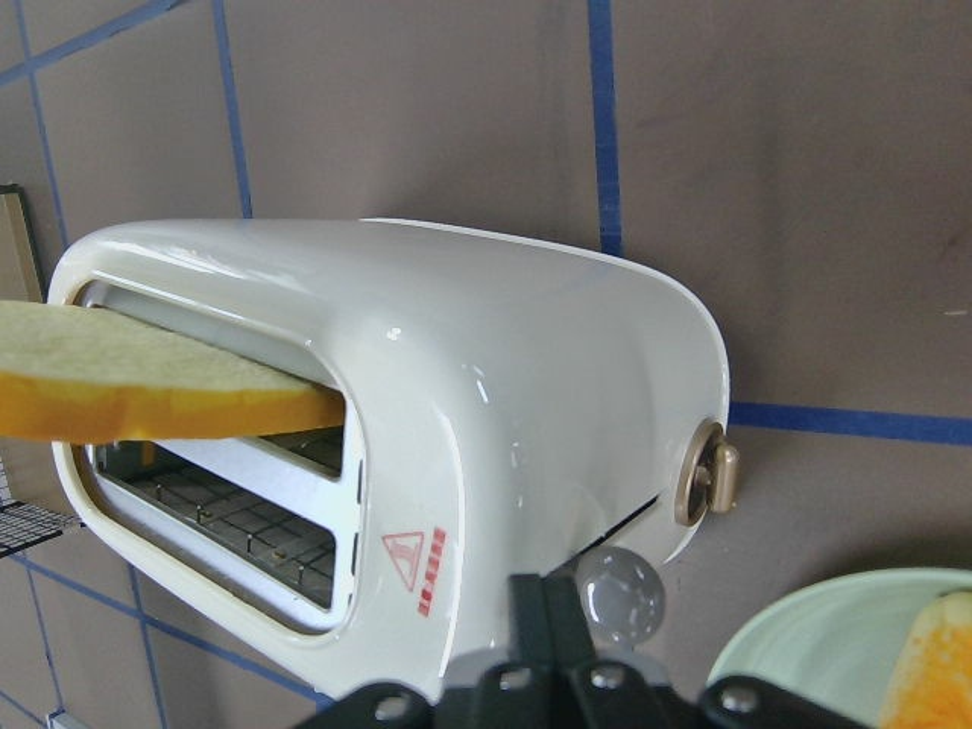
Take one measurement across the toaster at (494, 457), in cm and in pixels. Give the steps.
Physical size ≈ 25.6 cm
Opposite edges: (55, 461), (733, 456)
Size in pixels = √((733 - 55)² + (461 - 456)²) = 678 px
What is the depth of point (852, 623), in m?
0.276
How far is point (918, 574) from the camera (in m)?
0.244
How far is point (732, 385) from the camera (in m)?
0.289
